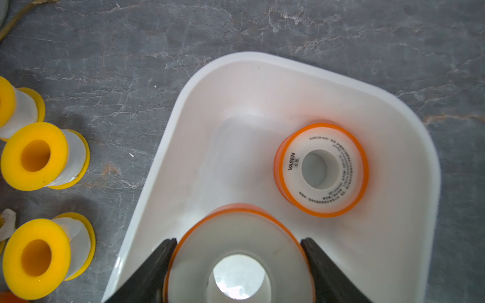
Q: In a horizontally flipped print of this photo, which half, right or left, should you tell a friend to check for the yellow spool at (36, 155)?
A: Right
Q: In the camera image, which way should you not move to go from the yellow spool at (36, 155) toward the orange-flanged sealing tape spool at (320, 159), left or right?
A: Left
